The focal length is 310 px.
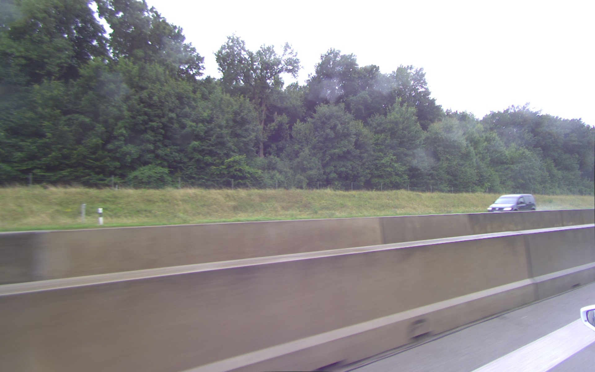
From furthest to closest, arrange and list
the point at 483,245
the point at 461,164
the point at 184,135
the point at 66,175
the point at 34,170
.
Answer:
the point at 461,164 > the point at 184,135 > the point at 66,175 > the point at 34,170 > the point at 483,245

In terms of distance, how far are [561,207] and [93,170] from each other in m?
37.7

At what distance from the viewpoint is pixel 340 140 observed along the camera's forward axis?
4773 centimetres

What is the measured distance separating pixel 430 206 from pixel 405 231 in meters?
32.9

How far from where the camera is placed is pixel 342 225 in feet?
21.0

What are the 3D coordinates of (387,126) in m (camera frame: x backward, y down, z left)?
(-54.05, -10.52, -15.50)

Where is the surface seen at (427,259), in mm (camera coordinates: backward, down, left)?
(-3345, 752, -1396)

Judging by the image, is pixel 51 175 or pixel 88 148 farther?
pixel 88 148

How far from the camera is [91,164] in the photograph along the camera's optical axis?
1286 inches

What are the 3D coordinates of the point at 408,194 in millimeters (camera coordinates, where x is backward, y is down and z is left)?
(-40310, 843, -14379)

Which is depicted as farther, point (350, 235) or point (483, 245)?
point (350, 235)

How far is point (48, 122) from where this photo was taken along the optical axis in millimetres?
28768

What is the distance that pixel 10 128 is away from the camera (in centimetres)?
2935

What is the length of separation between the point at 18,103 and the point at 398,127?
50.9 metres

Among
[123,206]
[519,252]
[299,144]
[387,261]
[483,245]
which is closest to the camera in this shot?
[387,261]

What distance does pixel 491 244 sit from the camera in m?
3.94

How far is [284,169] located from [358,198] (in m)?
13.9

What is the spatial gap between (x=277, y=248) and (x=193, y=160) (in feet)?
110

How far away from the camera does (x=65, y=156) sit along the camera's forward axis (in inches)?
1242

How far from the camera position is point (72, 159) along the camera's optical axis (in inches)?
1170

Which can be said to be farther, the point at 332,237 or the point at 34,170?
the point at 34,170

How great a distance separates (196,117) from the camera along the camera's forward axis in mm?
36730

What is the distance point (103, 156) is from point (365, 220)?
33.3 metres
